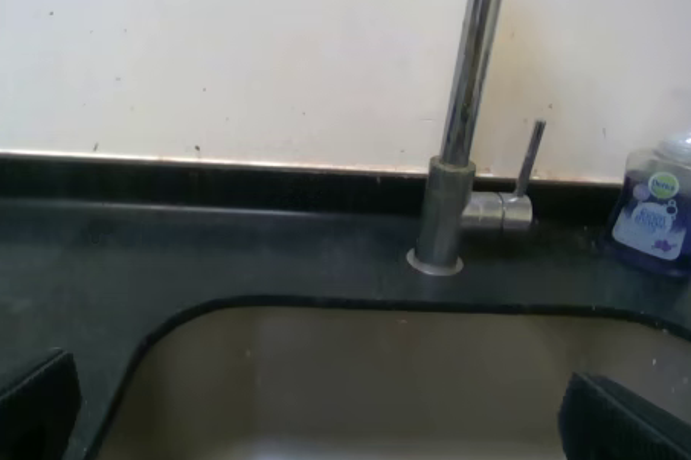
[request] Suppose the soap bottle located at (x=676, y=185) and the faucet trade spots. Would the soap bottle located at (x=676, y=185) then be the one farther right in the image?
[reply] No.
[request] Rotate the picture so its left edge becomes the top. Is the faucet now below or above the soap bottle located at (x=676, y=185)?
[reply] Above.
